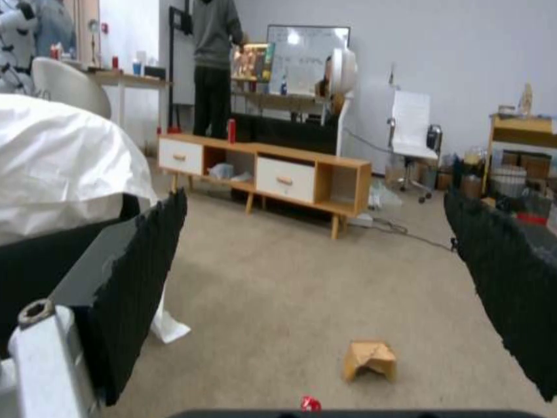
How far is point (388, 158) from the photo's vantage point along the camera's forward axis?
4.50 metres

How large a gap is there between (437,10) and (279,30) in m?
2.30

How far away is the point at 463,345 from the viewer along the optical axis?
1.17m

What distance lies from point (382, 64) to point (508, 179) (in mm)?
2037

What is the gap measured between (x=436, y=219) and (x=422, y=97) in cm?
136.7

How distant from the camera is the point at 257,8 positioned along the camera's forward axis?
5.19 meters

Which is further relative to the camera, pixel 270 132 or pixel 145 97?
pixel 145 97

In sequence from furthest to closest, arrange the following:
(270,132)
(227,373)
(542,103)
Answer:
1. (542,103)
2. (270,132)
3. (227,373)

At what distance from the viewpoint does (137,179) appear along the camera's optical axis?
0.88 metres

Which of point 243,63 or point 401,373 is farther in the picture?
point 243,63

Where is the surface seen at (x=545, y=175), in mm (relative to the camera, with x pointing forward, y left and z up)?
(3498, -3085, 285)

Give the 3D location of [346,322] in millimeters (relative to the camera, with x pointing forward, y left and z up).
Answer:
(1246, -272, -333)

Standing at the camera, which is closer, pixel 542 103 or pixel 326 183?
pixel 326 183

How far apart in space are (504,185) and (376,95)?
193.8cm

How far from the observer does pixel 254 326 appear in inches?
46.22

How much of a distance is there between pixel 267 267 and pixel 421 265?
2.984 feet

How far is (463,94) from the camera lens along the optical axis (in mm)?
4016

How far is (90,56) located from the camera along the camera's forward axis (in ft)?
14.44

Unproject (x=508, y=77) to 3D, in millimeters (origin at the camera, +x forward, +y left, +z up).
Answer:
(3754, -2844, 1220)

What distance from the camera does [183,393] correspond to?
87.9cm

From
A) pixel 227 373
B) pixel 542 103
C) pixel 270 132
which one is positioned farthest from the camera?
pixel 542 103

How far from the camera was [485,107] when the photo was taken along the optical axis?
3.91 meters

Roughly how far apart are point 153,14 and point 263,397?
13.323 feet
